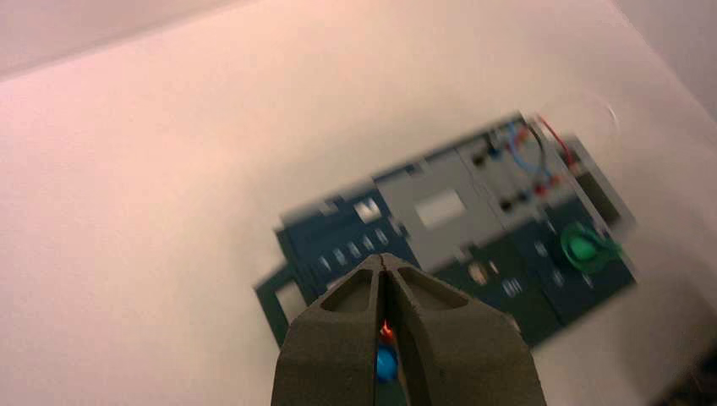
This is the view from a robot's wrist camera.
[request] Along the viewing direction, how far away is the spot at pixel x=374, y=287? A rough figure will do.
[reply] 11 cm.
[request] Along the viewing direction, how far away is the spot at pixel x=344, y=84? A rough figure will do.
[reply] 51 cm.
[request] Along the viewing direction, how far away is the spot at pixel x=399, y=109? A rough figure will do.
[reply] 51 cm.
